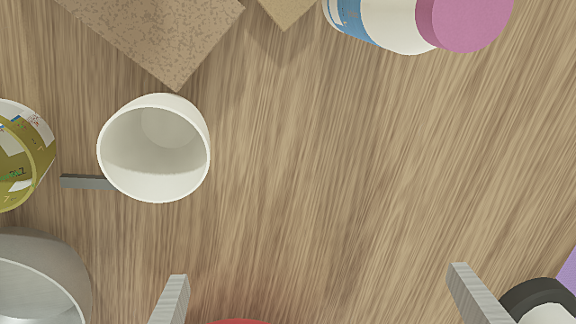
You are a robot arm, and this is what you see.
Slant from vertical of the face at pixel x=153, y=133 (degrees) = 90 degrees
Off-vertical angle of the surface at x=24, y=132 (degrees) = 5 degrees
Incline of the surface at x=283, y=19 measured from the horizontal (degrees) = 0 degrees
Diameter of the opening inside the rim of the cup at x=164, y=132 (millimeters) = 59 millimetres
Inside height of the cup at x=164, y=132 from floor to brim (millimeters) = 59 millimetres
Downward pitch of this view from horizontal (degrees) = 64 degrees
